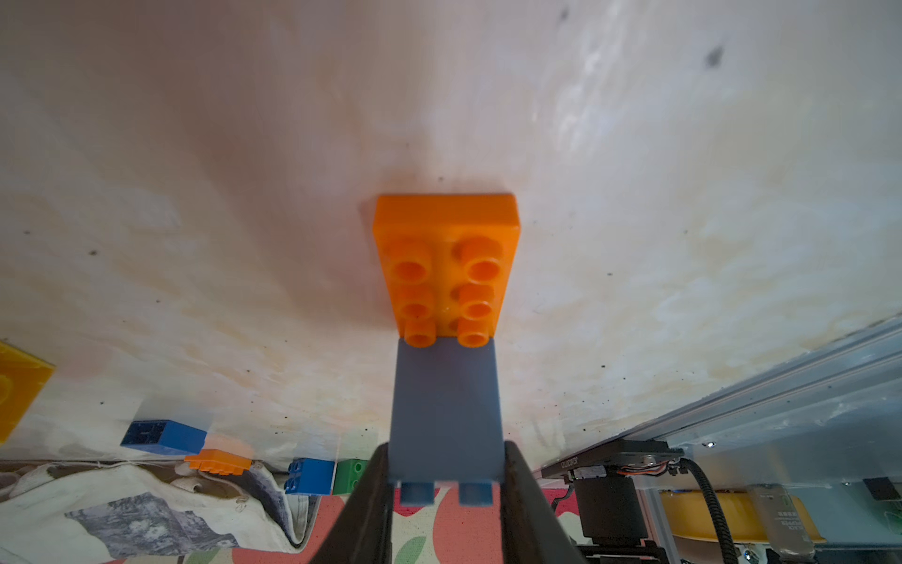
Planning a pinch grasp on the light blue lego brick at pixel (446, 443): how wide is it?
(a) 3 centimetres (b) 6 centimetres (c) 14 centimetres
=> (a) 3 centimetres
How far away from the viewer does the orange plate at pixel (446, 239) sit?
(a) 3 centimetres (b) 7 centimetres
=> (b) 7 centimetres
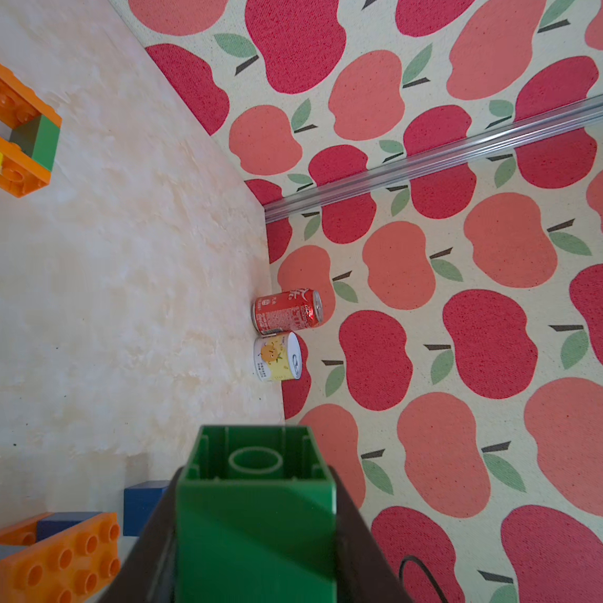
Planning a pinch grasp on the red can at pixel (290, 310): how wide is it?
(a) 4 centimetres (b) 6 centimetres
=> (b) 6 centimetres
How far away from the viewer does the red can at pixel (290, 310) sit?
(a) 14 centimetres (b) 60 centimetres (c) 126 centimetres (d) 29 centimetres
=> (b) 60 centimetres
